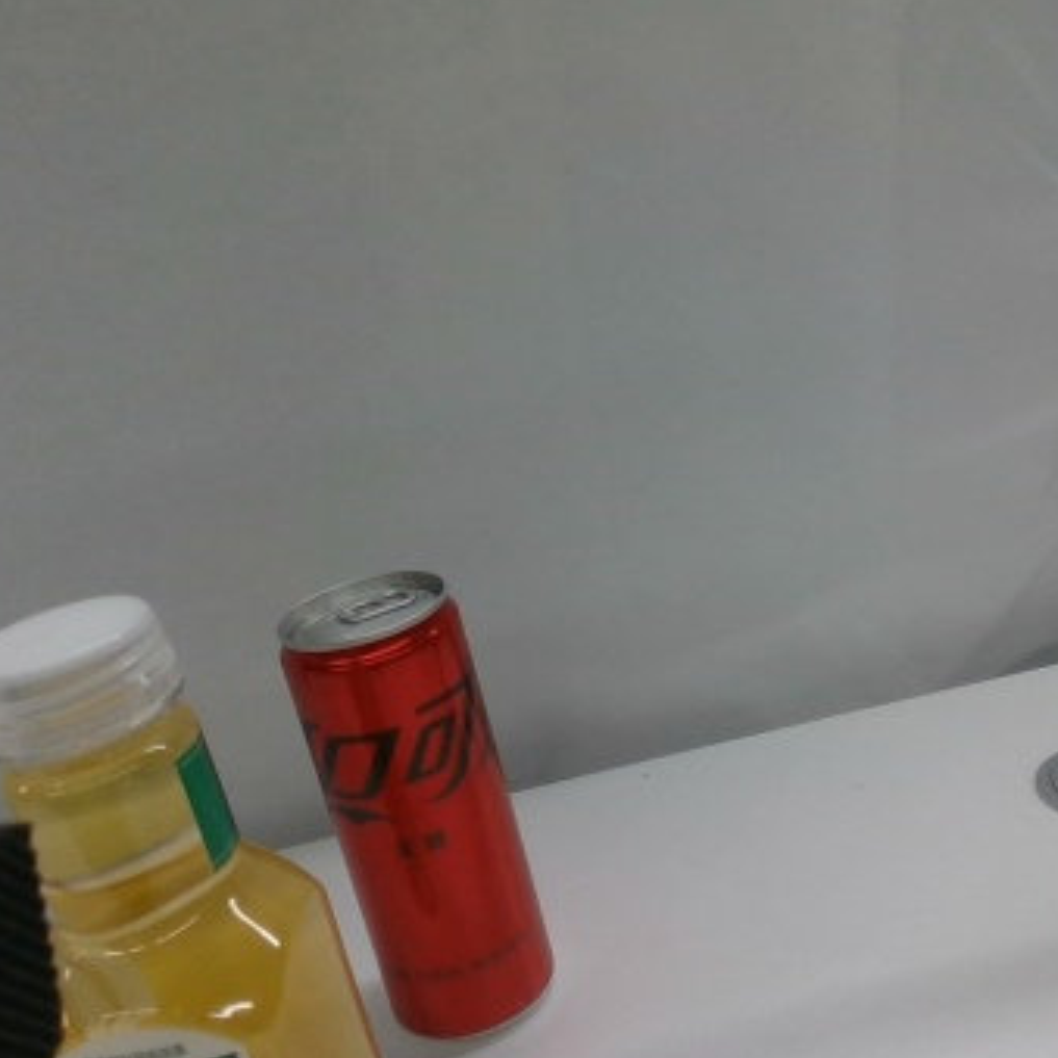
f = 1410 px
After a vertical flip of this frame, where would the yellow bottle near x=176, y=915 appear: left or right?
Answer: Left.
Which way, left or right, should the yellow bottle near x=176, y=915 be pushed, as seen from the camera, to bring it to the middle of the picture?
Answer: Right.
